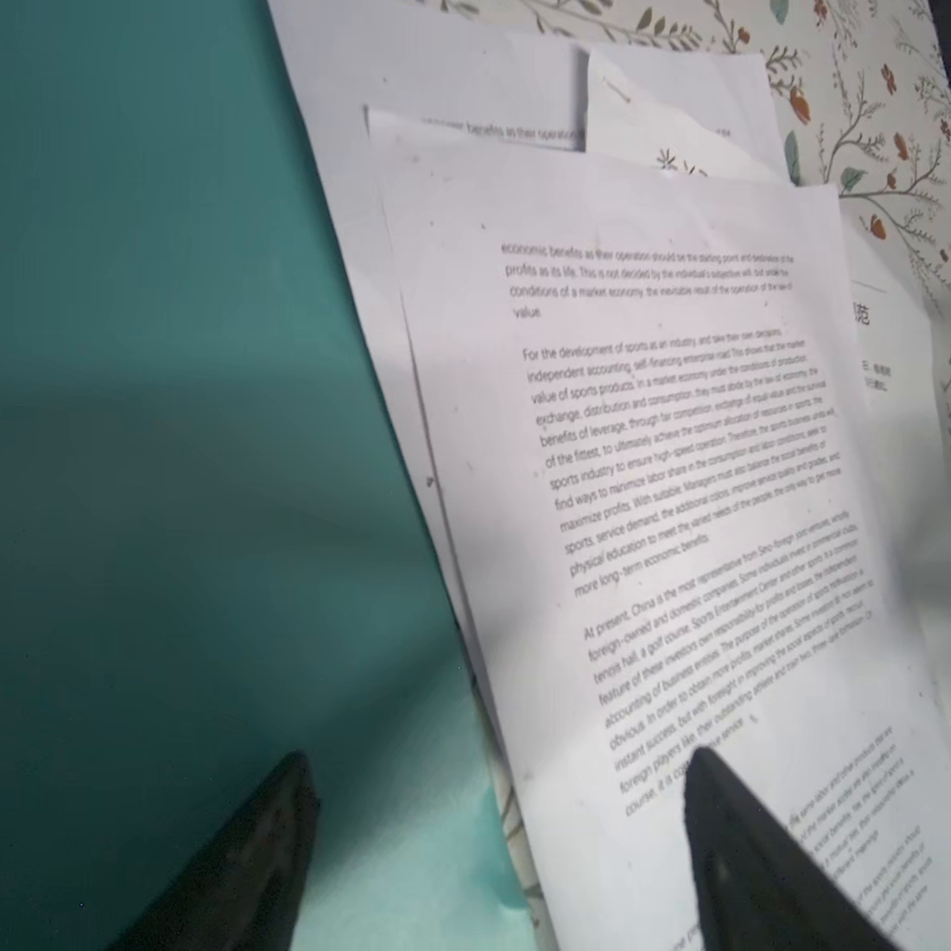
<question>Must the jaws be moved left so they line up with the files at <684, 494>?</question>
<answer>no</answer>
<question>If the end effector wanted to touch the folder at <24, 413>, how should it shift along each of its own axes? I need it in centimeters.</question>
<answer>Move 7.9 centimeters left, 5.6 centimeters up and 2.5 centimeters forward.</answer>
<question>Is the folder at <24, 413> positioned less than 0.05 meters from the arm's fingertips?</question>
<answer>no</answer>
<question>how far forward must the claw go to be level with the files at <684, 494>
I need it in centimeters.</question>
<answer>Close to 8.8 centimeters.</answer>
